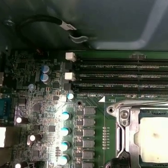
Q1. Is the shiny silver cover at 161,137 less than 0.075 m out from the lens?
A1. no

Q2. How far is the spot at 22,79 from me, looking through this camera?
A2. approximately 0.195 m

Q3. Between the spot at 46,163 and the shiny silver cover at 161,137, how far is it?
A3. approximately 0.113 m

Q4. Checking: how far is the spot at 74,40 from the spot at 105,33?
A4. approximately 0.032 m

